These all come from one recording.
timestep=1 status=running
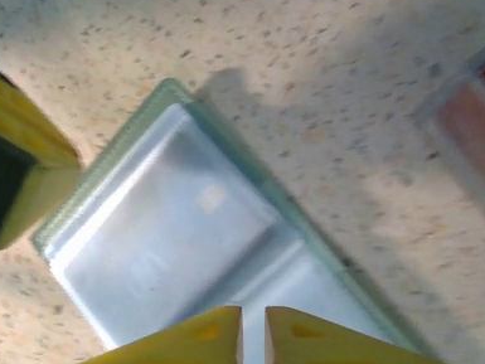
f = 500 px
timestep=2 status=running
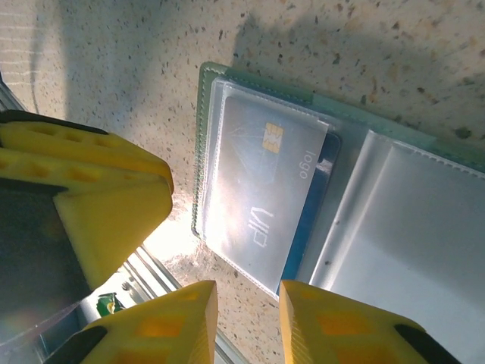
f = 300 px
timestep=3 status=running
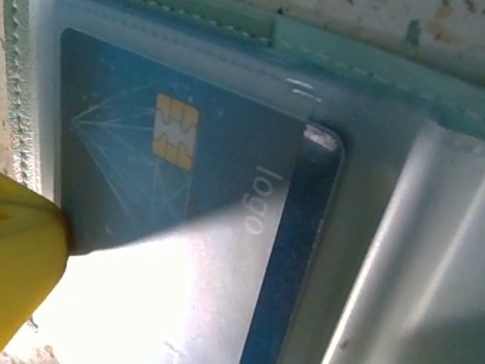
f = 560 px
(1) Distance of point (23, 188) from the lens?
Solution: Approx. 11.3 cm
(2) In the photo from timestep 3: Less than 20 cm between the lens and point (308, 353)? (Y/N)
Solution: Y
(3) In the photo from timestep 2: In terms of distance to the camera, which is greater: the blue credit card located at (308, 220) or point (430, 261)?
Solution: The blue credit card located at (308, 220)
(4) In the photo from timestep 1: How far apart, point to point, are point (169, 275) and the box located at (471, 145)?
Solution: Approx. 12.1 cm
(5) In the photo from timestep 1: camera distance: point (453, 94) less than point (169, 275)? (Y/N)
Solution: Y
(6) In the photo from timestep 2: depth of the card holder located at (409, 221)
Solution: Approx. 9.5 cm
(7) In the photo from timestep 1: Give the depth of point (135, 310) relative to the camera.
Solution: Approx. 20.6 cm
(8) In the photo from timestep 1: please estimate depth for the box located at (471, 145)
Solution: Approx. 15.7 cm
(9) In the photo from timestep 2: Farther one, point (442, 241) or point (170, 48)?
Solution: Point (170, 48)
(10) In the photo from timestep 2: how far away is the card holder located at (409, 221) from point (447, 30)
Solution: Approx. 5.6 cm
